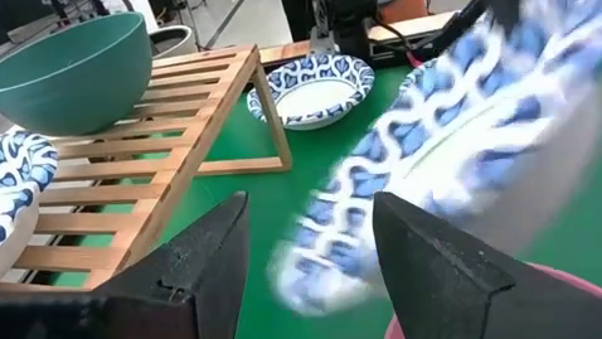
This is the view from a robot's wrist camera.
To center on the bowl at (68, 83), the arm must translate left.
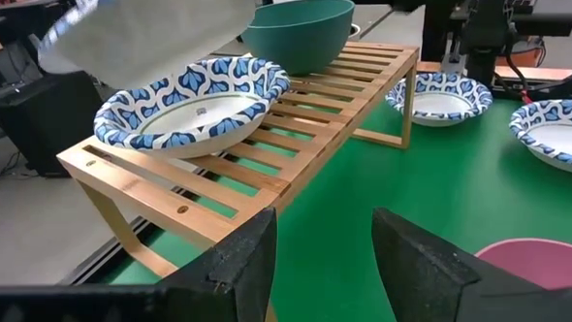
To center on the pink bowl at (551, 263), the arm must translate right.
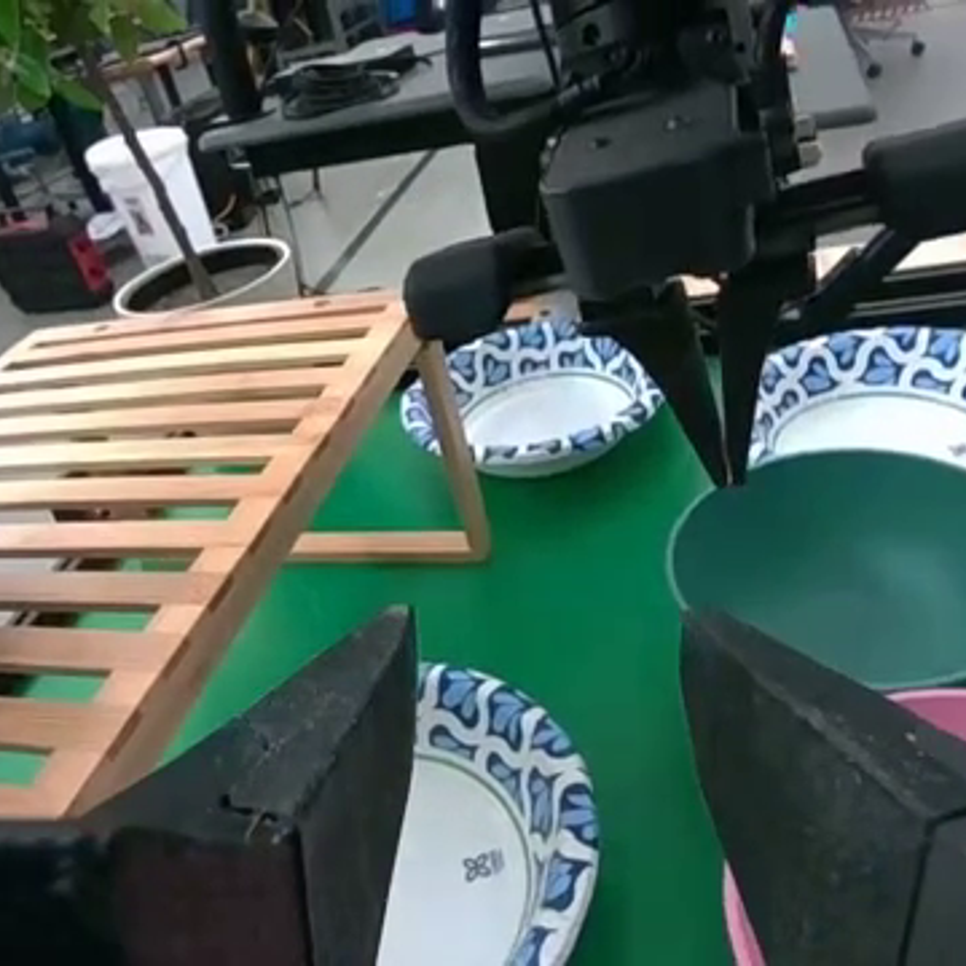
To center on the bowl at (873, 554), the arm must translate right.
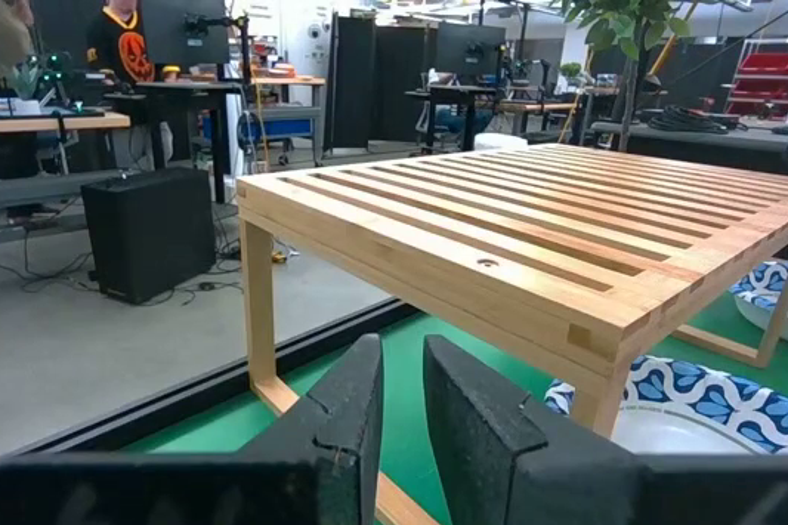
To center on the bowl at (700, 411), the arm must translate right.
